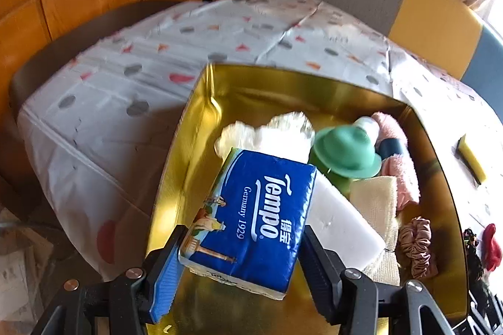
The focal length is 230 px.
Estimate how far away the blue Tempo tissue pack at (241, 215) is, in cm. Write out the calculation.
True size ~ 4.8 cm
Endpoints: (203, 204), (301, 234)
Apparent size = sqrt((301 - 203)**2 + (234 - 204)**2) = 102 px
Distance from the camera = focal length * true size / apparent size = 230 * 4.8 / 102 = 10.8 cm
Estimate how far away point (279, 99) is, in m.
0.268
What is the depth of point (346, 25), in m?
0.488
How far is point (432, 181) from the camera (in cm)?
19.3
